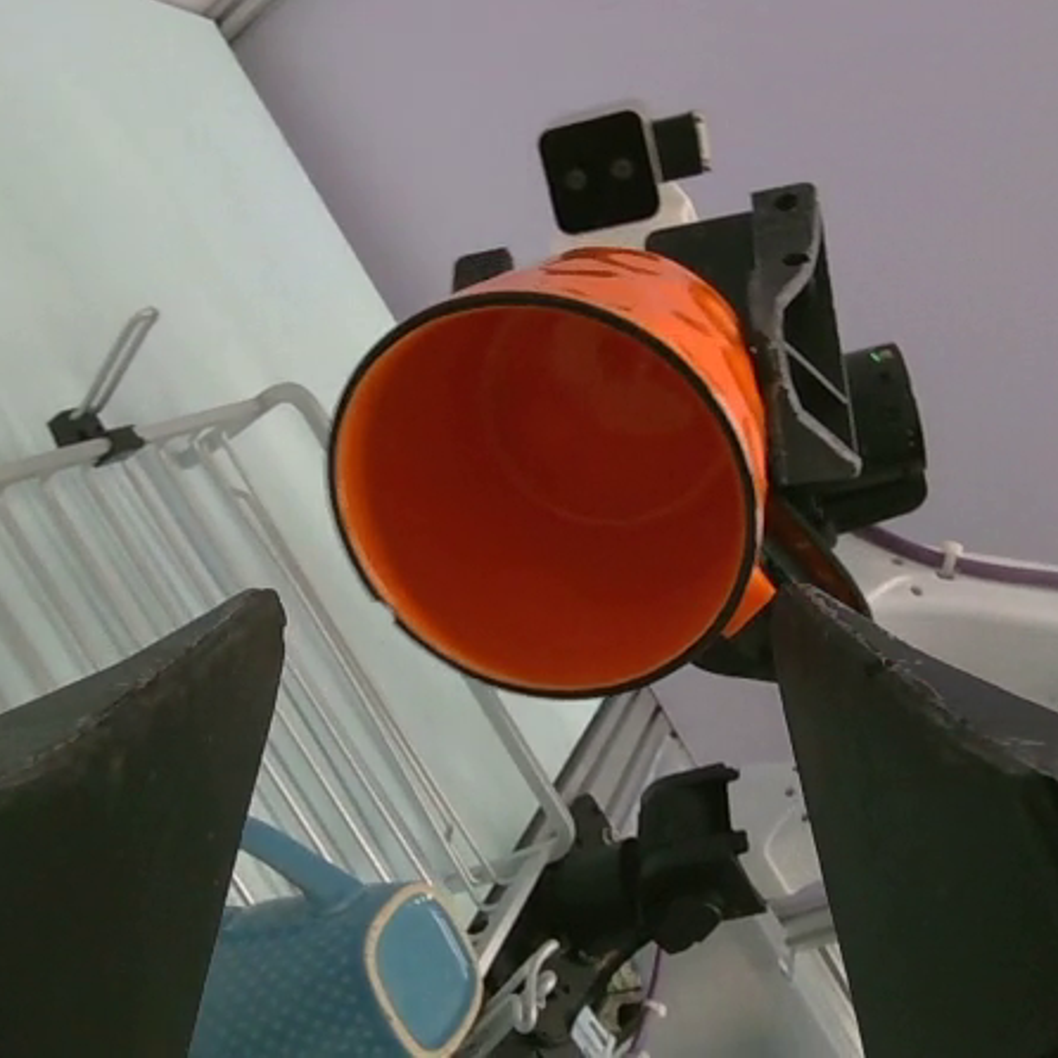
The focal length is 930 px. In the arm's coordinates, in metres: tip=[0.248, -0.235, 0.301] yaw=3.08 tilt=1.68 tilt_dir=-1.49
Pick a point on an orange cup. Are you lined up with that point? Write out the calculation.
Orange cup: at (551, 477)
Where the gripper would land, going straight down: left of the image
Offset right in the image ≈ 0.046 m
Offset up in the image ≈ 0.099 m
Image right, in the arm's axes = (cos(yaw), sin(yaw)) = (cos(3.08), sin(3.08)) = (-0.998, 0.062)
Image up, in the arm's axes = (-sin(yaw), cos(yaw)) = (-0.062, -0.998)
Move = offset right · image right + offset up · image up = 0.046 · (-0.998, 0.062) + 0.099 · (-0.062, -0.998) = (-0.052, -0.096) m
Goal = tip + move = (0.248, -0.235) + (-0.052, -0.096) = (0.196, -0.331) m
Distance to move = √((-0.052)² + (-0.096)²) = 0.109 m
Lined up (within 0.02 m)? 0.109 ≥ 0.02, so no
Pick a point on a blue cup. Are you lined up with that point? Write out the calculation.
Blue cup: at (354, 969)
Where the gripper would land, going straight down: left of the image
Offset right in the image ≈ 0.112 m
Offset up in the image ≈ 0.021 m
Image right, in the arm's axes = (cos(yaw), sin(yaw)) = (cos(3.08), sin(3.08)) = (-0.998, 0.062)
Image up, in the arm's axes = (-sin(yaw), cos(yaw)) = (-0.062, -0.998)
Move = offset right · image right + offset up · image up = 0.112 · (-0.998, 0.062) + 0.021 · (-0.062, -0.998) = (-0.113, -0.014) m
Goal = tip + move = (0.248, -0.235) + (-0.113, -0.014) = (0.135, -0.249) m
Distance to move = √((-0.113)² + (-0.014)²) = 0.114 m
Lined up (within 0.02 m)? 0.114 ≥ 0.02, so no
